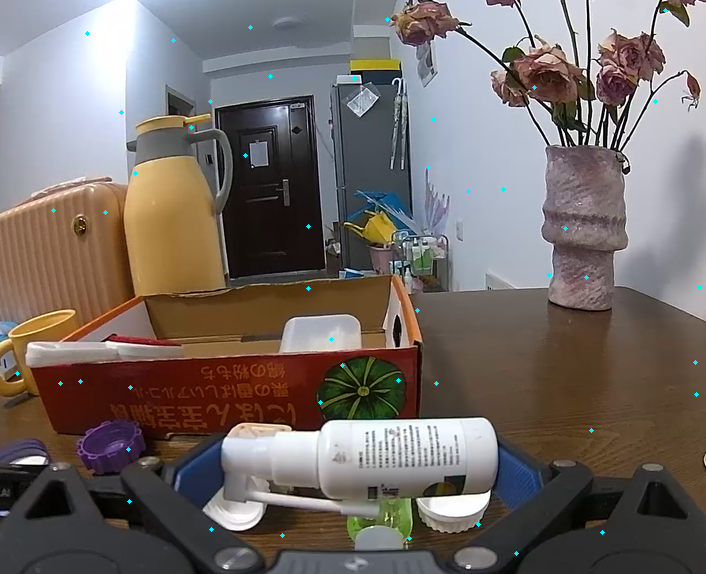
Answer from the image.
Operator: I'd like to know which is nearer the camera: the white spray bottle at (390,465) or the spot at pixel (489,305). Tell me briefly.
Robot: Looks like the white spray bottle at (390,465).
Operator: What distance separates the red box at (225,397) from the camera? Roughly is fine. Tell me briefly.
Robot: About 0.3 m from the camera.
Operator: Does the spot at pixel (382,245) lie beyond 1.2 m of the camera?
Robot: Yep.
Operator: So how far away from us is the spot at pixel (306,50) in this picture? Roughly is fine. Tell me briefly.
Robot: Roughly 4.1 m from the viewpoint.
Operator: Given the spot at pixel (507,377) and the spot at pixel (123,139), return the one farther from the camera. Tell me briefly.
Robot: The more distant is the spot at pixel (123,139).
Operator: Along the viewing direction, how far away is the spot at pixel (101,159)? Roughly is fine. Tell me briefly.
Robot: I'd say 2.4 m.
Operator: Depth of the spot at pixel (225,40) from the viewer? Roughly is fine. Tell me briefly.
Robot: It's roughly 3.6 m from the lens.
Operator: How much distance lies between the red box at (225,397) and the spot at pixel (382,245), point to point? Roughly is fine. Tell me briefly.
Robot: About 2.6 m, straight-line.
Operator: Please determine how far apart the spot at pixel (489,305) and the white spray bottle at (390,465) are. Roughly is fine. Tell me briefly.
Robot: Around 0.5 m, point to point.
